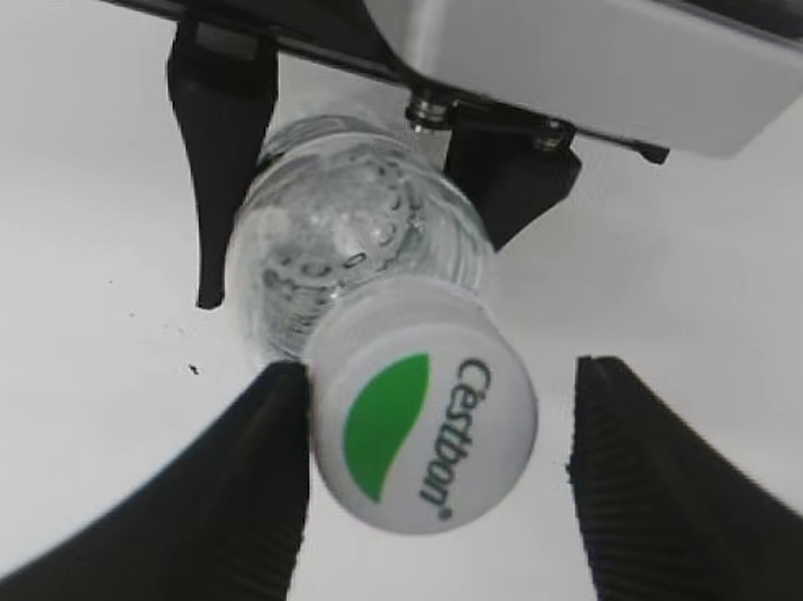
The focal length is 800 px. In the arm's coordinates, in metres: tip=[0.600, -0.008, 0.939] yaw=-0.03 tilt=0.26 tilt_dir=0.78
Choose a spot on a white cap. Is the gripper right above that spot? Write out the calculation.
White cap: at (424, 411)
Where the gripper would land: (447, 421)
Offset right in the image ≈ -0.006 m
Offset up in the image ≈ 0.010 m
Image right, in the arm's axes = (cos(yaw), sin(yaw)) = (cos(-0.03), sin(-0.03)) = (1.000, -0.030)
Image up, in the arm's axes = (-sin(yaw), cos(yaw)) = (0.030, 1.000)
Move = offset right × image right + offset up × image up = -0.006 × (1.000, -0.030) + 0.010 × (0.030, 1.000) = (-0.006, 0.010) m
New position = tip + move = (0.600, -0.008) + (-0.006, 0.010) = (0.594, 0.002) m
Distance to move = √((-0.006)² + 0.010²) = 0.012 m
Lined up (within 0.02 m)? 0.012 < 0.02, so yes
